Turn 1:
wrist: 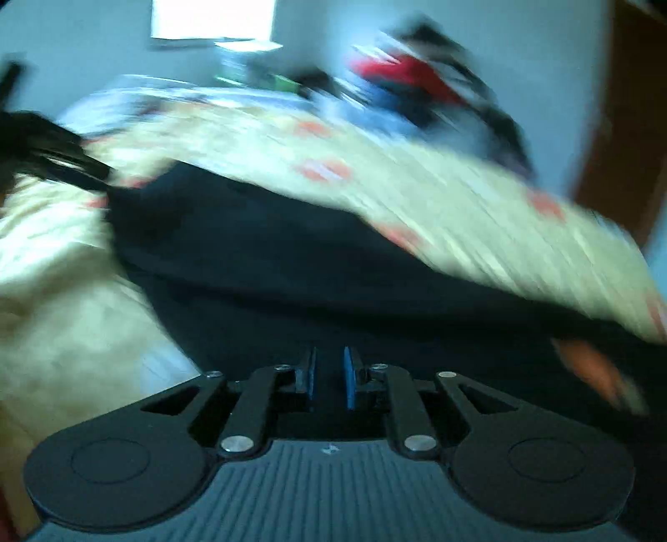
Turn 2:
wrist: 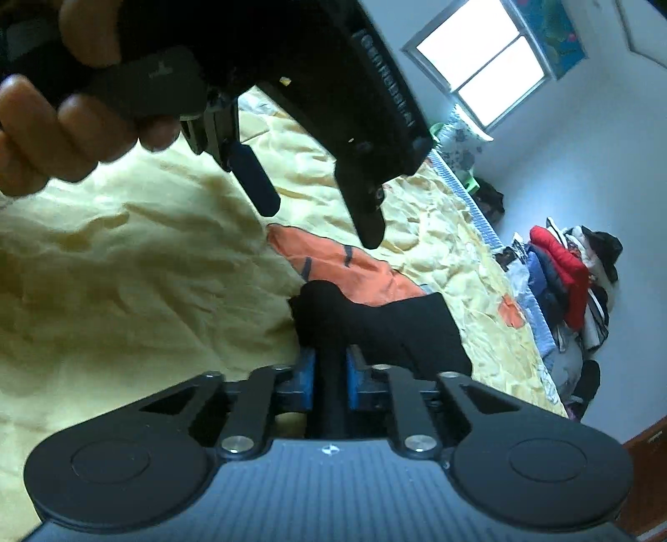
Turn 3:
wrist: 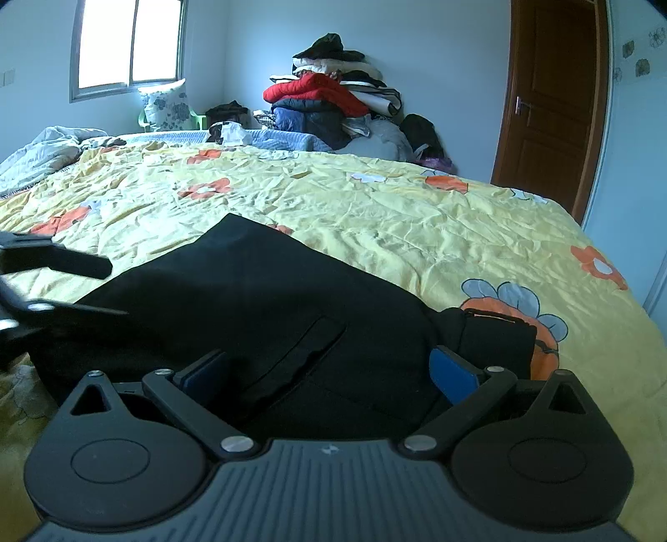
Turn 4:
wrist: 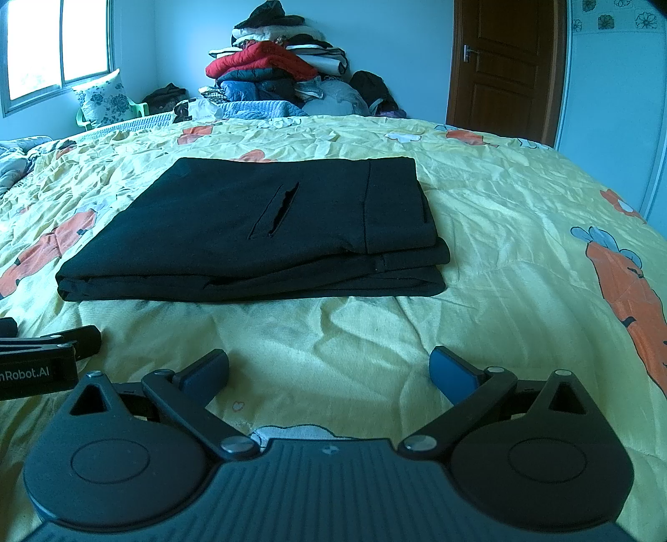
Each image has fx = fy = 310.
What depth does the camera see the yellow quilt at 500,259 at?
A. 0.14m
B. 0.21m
B. 0.21m
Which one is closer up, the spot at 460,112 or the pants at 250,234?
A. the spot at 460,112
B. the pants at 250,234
B. the pants at 250,234
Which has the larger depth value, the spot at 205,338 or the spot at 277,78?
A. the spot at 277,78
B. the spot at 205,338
A. the spot at 277,78
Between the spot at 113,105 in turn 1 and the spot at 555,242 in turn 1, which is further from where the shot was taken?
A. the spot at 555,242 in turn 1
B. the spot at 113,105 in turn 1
B. the spot at 113,105 in turn 1
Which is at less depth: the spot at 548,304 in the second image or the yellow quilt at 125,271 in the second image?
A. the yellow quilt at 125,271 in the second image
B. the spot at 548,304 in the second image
A. the yellow quilt at 125,271 in the second image
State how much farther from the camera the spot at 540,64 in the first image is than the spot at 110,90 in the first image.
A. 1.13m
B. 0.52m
B. 0.52m
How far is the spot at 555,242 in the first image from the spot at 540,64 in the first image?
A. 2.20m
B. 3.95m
A. 2.20m
